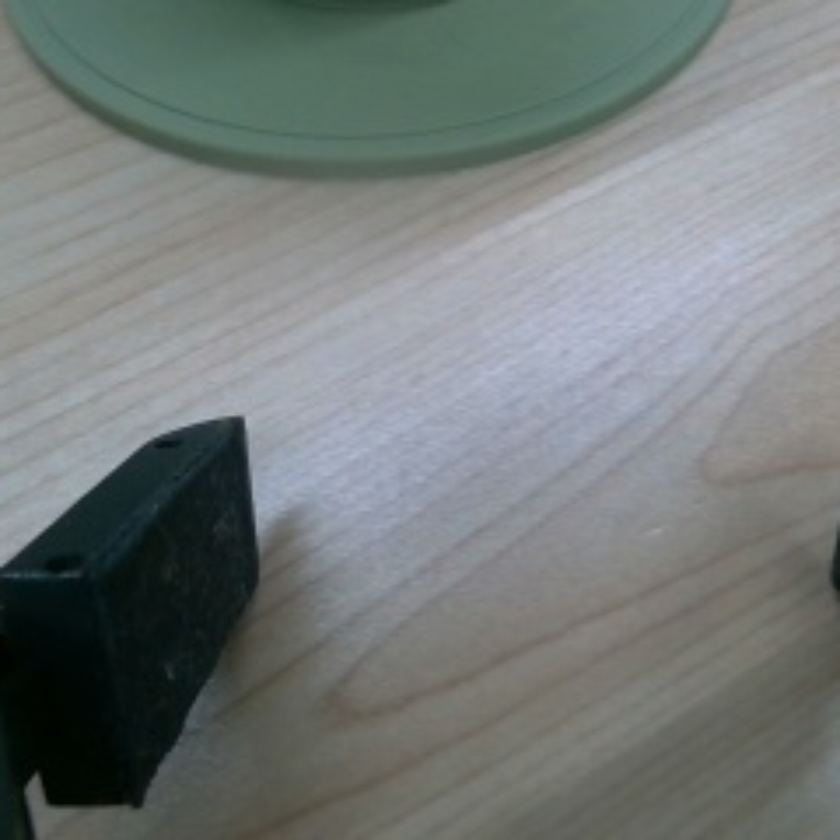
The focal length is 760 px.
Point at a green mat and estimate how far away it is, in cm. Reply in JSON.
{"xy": [376, 89], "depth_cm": 13.6}
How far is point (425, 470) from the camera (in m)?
0.11
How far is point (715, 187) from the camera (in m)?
0.13
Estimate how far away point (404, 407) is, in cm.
11.3
